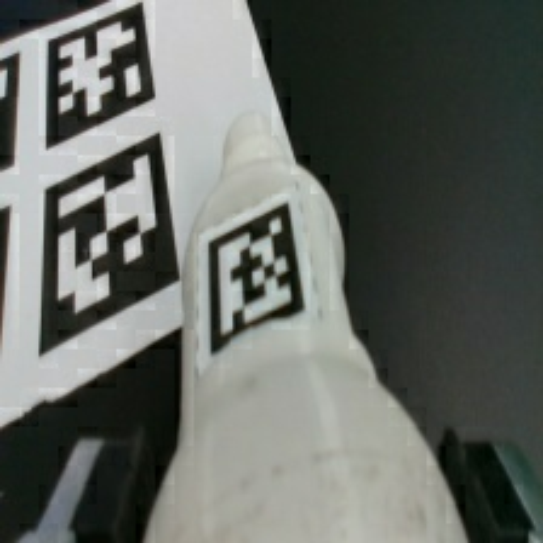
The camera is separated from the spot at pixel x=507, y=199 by 0.133 m.
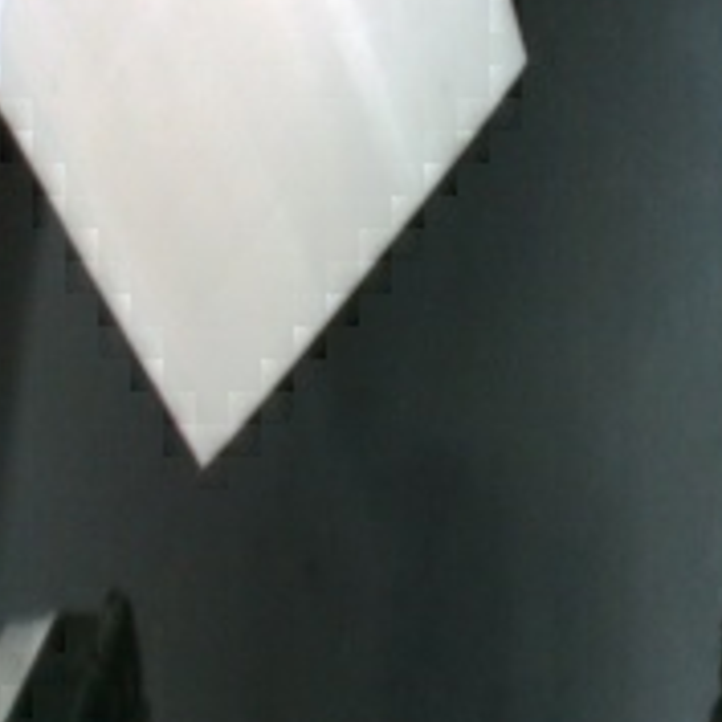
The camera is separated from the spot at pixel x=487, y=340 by 0.129 m.
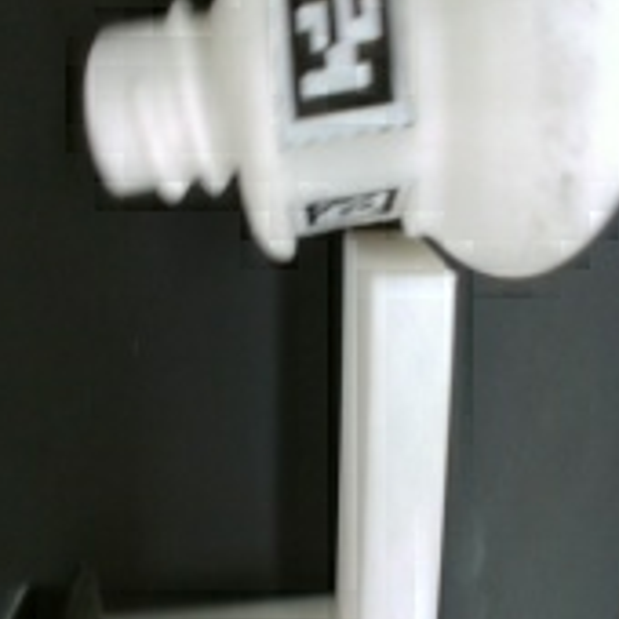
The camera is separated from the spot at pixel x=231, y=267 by 0.155 m.
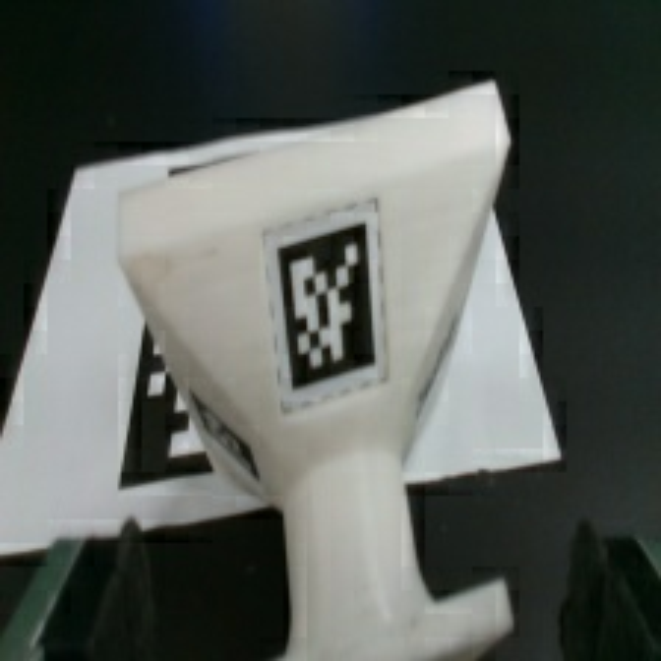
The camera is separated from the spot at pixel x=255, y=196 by 0.099 m.
